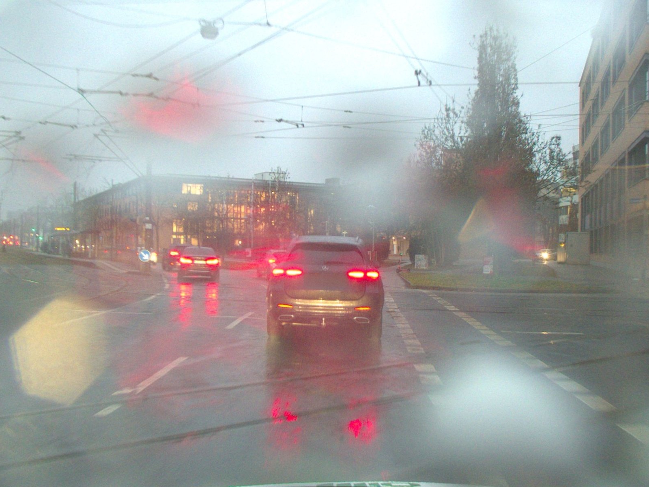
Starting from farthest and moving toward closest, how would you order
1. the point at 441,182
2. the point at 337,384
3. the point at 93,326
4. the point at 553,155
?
the point at 93,326, the point at 441,182, the point at 553,155, the point at 337,384

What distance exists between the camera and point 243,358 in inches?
367

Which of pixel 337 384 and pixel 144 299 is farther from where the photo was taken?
pixel 144 299

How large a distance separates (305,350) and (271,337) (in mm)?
522

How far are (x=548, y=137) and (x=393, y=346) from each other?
22.9 m

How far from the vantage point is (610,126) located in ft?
145

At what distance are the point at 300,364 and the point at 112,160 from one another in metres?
28.6

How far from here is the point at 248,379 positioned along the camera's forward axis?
9.35 meters

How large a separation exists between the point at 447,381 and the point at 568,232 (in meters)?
58.9

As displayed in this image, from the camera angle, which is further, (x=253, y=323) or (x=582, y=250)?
(x=582, y=250)

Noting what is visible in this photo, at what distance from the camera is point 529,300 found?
18360 mm

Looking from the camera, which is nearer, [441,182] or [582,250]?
[441,182]

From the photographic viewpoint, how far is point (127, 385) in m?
7.06

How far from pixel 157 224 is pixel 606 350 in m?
28.7

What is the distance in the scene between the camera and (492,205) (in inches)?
1307

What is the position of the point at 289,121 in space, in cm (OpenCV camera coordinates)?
(-123, -407, 2287)

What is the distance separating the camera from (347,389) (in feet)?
30.8

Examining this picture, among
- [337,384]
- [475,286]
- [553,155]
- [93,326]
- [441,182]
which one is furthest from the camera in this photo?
[93,326]

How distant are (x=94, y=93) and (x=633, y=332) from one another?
14889 mm

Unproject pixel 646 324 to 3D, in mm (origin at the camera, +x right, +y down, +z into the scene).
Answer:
(6494, 1555, 13109)

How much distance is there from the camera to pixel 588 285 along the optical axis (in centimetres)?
2621

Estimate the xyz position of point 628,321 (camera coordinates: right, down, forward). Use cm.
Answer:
(643, 156, 1374)

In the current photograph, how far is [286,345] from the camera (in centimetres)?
953
